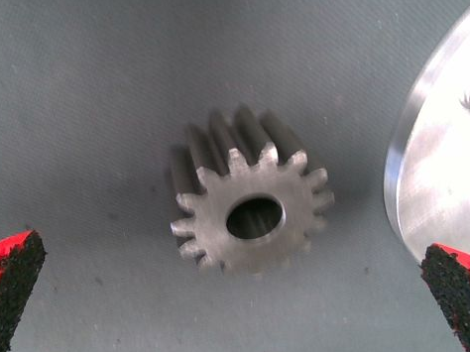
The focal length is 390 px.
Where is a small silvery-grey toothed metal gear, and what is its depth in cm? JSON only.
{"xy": [253, 196], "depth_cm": 9.6}
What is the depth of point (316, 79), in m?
0.109
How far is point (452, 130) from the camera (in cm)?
11.8
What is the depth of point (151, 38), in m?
0.096
